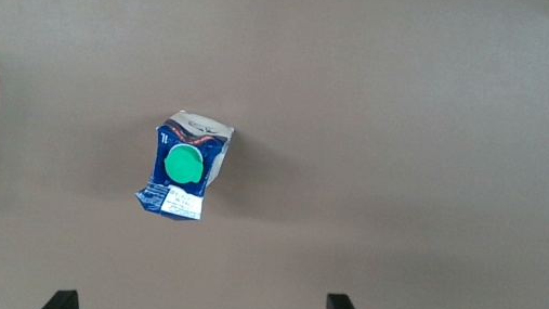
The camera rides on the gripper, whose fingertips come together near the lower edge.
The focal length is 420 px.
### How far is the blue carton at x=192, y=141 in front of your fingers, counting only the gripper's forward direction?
roughly 22.2 cm

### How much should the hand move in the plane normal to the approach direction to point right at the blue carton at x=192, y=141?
left 2.5 cm, up 4.3 cm

